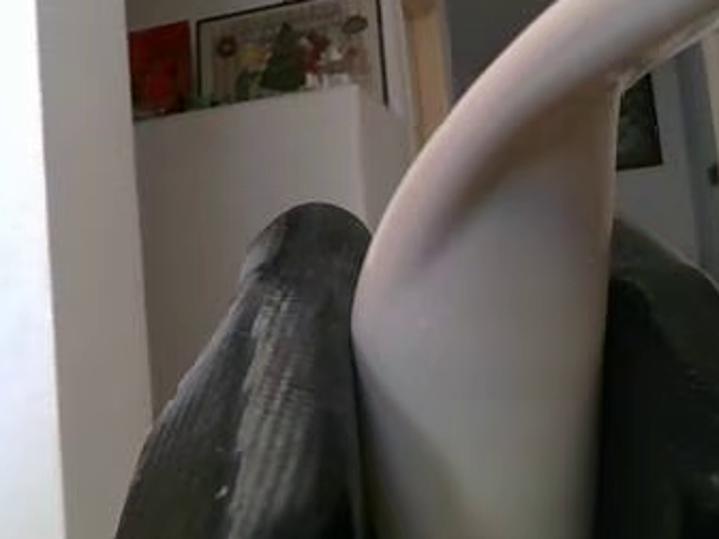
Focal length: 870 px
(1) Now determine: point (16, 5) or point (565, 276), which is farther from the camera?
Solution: point (16, 5)
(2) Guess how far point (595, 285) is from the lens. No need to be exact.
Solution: 7 centimeters
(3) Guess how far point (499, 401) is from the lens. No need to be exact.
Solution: 7 centimeters
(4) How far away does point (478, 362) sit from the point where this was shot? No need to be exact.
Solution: 7 centimeters
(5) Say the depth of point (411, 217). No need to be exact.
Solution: 6 centimeters
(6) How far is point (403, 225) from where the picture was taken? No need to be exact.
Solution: 6 centimeters
